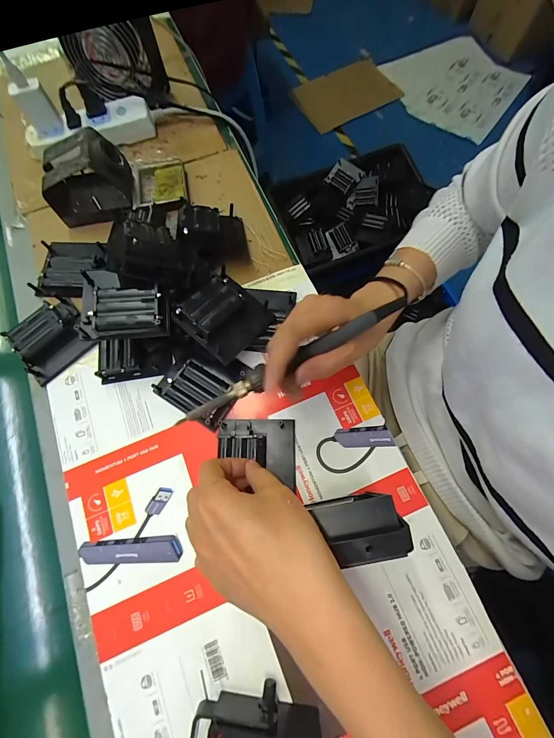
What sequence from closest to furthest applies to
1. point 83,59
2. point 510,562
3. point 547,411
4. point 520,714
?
point 547,411 → point 520,714 → point 510,562 → point 83,59

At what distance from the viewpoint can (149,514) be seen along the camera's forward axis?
299 mm

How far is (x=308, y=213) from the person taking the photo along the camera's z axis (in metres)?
0.822

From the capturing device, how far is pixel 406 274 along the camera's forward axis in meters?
0.328

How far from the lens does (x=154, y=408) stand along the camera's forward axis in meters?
0.330

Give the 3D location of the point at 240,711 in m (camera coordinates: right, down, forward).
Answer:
(-0.028, 0.258, 0.235)

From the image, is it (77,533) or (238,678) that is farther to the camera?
(77,533)

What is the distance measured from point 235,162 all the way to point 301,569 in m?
0.474

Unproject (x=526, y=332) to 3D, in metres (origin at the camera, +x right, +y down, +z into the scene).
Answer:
(0.167, -0.025, 0.209)

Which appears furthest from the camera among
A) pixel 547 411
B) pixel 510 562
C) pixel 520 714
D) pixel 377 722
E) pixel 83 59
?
pixel 83 59

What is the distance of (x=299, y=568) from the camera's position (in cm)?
16.5

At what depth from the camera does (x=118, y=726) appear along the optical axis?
251mm

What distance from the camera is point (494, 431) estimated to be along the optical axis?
0.243 meters

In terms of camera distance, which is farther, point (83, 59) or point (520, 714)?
point (83, 59)

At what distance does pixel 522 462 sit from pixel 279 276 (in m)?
0.289

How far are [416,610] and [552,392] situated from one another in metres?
0.213

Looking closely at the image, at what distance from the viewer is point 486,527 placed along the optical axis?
0.336 meters

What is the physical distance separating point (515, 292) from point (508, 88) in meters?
2.136

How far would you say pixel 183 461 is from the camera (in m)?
0.313

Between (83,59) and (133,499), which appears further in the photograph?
(83,59)

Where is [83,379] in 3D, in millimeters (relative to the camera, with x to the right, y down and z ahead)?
(-213, 11, 342)

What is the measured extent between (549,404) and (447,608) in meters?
0.197

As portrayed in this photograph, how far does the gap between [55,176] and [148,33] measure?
227mm
